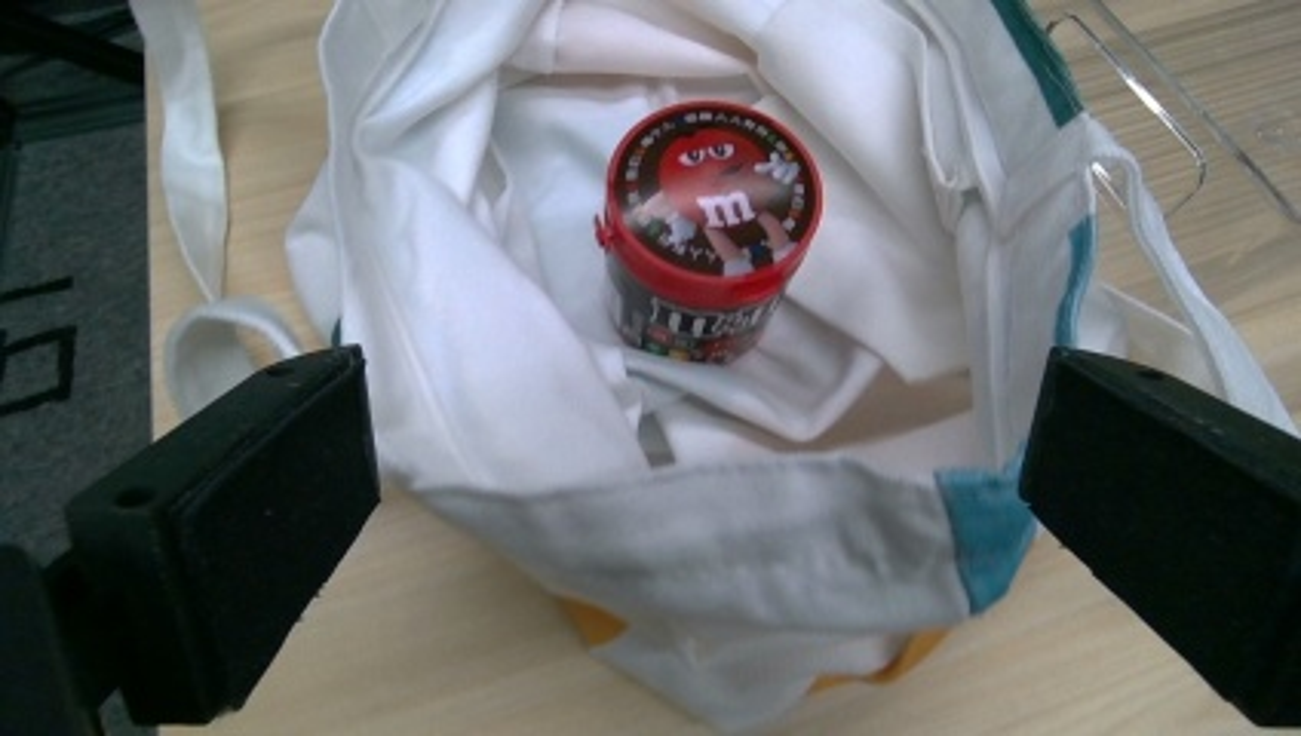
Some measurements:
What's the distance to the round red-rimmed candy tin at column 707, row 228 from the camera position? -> About 18.7 centimeters from the camera.
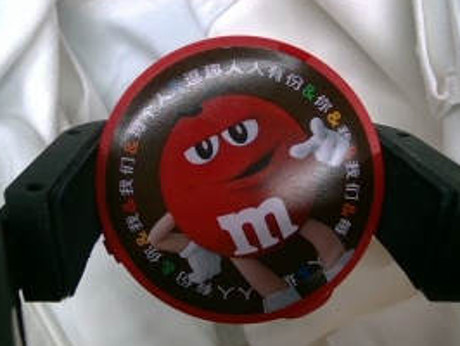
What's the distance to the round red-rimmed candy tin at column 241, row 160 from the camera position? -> About 7.3 centimeters from the camera.
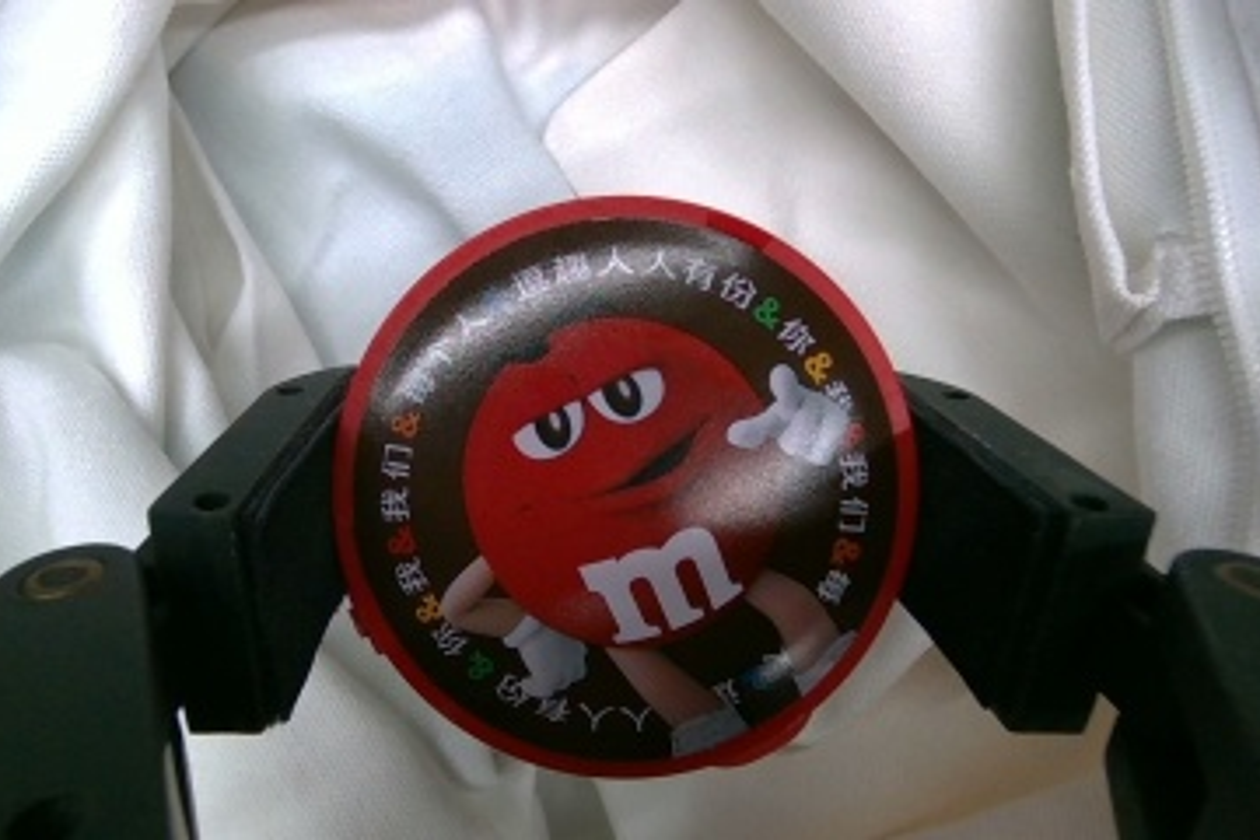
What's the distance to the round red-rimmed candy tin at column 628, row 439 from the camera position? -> About 7.3 centimeters from the camera.
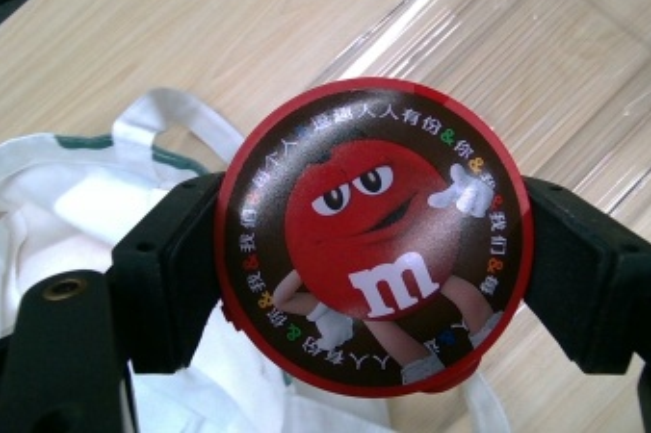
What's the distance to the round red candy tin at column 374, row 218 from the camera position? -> About 7.3 centimeters from the camera.
